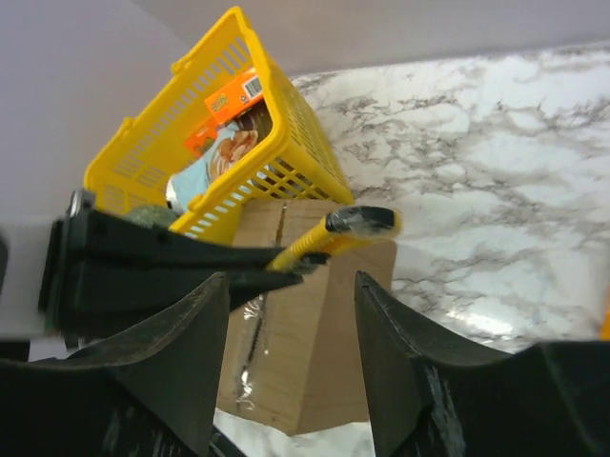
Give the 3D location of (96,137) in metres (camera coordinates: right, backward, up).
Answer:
(-0.437, -0.770, 0.193)

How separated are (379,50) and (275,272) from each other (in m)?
0.569

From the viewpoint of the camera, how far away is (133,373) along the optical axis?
0.214 ft

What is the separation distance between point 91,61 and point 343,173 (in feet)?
1.816

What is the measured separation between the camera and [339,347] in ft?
1.326

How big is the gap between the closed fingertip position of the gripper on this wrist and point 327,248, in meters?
0.043

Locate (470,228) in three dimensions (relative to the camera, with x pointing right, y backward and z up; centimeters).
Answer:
(21.5, -49.3, 0.2)

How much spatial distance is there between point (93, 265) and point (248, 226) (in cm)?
30.2

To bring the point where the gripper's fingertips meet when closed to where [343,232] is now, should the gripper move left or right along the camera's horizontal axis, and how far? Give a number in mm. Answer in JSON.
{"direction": "right", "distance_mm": 22}

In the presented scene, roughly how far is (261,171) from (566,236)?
0.365 meters

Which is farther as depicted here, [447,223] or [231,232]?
[231,232]

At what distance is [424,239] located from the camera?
1.730 ft

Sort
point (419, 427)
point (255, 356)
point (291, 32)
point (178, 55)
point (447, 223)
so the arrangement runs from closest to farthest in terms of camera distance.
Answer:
point (419, 427), point (255, 356), point (447, 223), point (291, 32), point (178, 55)

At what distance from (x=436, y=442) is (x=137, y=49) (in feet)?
3.053

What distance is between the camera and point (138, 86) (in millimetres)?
811

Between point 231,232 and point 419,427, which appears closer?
point 419,427

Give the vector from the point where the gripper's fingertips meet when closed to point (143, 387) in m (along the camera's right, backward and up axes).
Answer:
(-0.024, 0.080, -0.010)

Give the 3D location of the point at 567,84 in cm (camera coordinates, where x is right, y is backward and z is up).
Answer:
(33.6, -47.8, 18.9)

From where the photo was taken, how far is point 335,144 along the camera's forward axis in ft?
2.271

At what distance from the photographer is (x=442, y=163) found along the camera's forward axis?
0.549 meters

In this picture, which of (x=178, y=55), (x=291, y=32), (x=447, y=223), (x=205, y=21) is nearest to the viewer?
(x=447, y=223)

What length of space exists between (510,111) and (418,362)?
54.8 cm

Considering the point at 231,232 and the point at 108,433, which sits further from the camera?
the point at 231,232

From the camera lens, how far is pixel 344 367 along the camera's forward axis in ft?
1.348

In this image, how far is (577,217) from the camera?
424mm

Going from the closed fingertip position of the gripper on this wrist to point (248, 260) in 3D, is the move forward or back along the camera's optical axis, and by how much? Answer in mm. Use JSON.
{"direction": "forward", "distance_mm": 73}

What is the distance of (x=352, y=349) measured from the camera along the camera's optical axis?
42.2 centimetres
